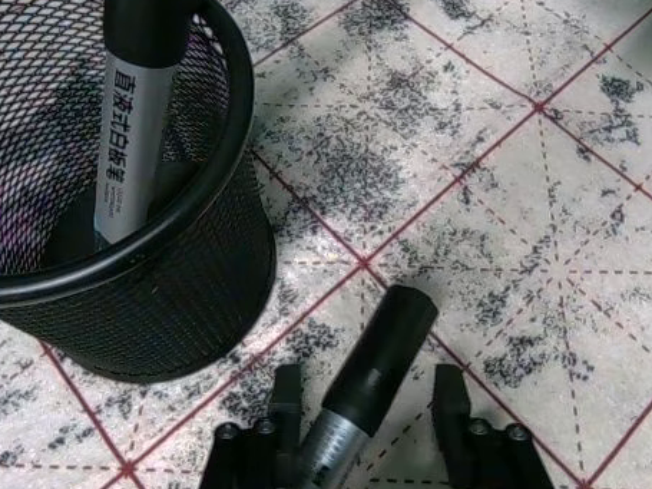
Work out whether the spot at <5, 215> or the spot at <151, 101> is the more distant one. Answer: spot at <5, 215>
is the spot at <518, 304> closer than 8.7 cm to the camera
Write 1 for yes and 0 for no. Answer: 0
What is the distance between the spot at <518, 304> and the marker at <374, 366>, measured point to point? Give it in centimetres. Leave out the unit. Answer: 6.1
Give me the depth of the spot at <371, 301>. Give it in centimetres. Leave out the unit. Answer: 19.9
The marker at <374, 366> is further than the spot at <522, 439> by how much? Give it in centimetres. Leave out the unit. Answer: 3.4
Can you tell how far the spot at <436, 471> is from the camera? Give it in centimetres. Leave out the unit. Answer: 17.7
how far is it the spot at <151, 101> to the spot at <5, 215>
Give it in centimetres. Leave out the unit. Answer: 8.6
